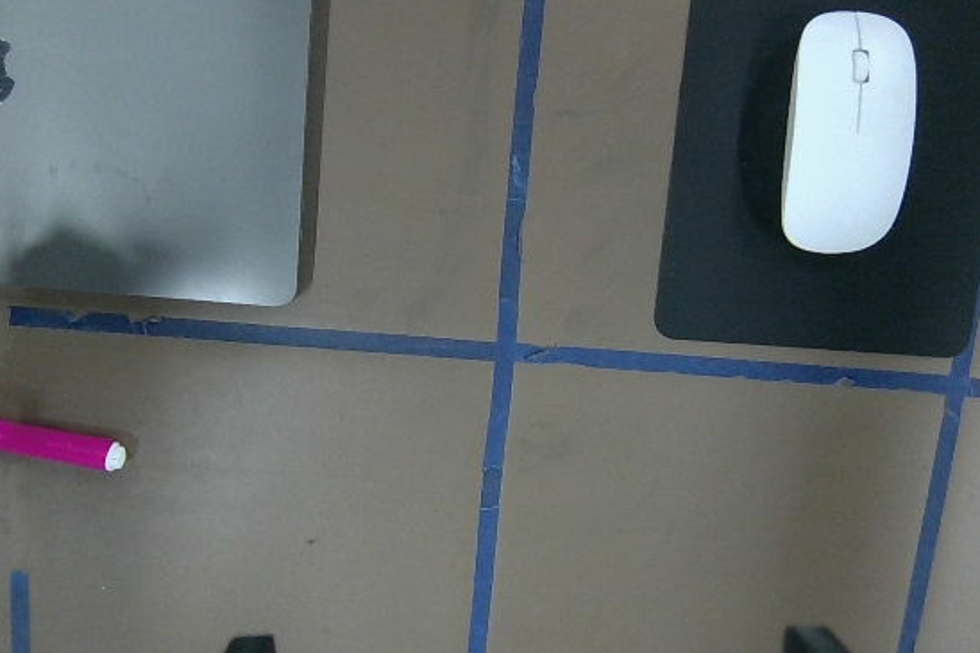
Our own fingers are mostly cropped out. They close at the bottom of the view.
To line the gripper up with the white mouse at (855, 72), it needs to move 16.8 centimetres to the right.
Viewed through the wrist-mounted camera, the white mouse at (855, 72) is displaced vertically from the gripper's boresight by 16.0 centimetres up.
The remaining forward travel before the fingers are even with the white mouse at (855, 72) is 24.1 centimetres.
